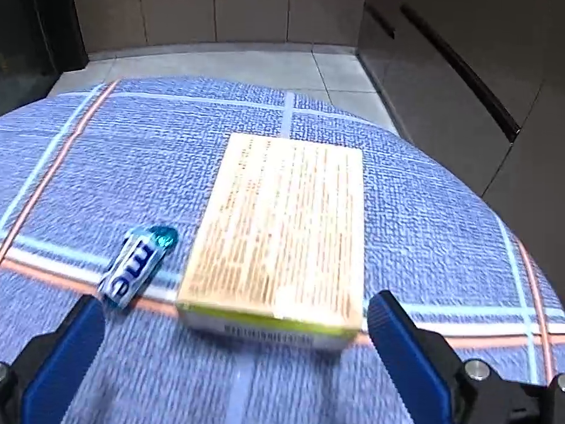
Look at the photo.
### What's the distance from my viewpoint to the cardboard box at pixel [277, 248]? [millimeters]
148 millimeters

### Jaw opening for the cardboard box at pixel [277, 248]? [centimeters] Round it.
7 centimeters

